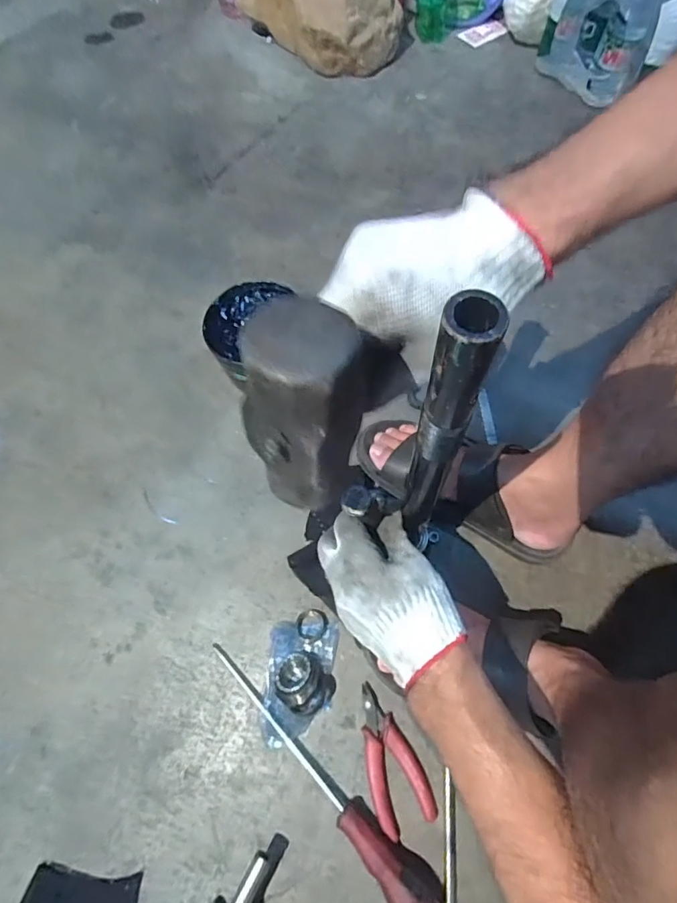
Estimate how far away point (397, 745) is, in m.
0.47
